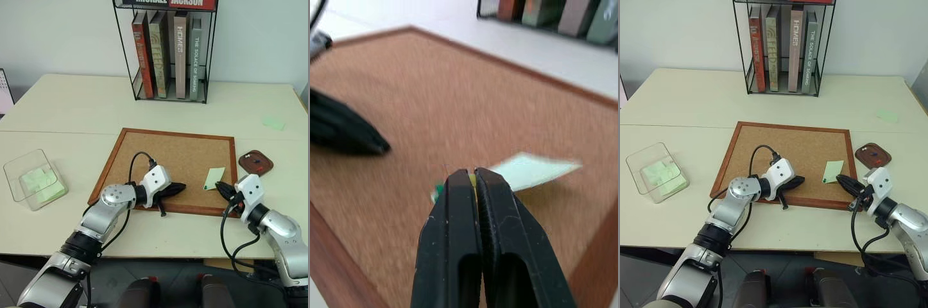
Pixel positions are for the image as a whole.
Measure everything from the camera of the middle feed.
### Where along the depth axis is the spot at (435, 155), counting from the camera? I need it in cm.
about 17.6 cm

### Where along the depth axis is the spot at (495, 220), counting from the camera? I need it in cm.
about 6.7 cm

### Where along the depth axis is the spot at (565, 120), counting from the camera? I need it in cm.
about 22.7 cm

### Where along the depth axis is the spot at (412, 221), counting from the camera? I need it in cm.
about 13.4 cm

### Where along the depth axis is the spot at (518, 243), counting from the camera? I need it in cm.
about 6.1 cm

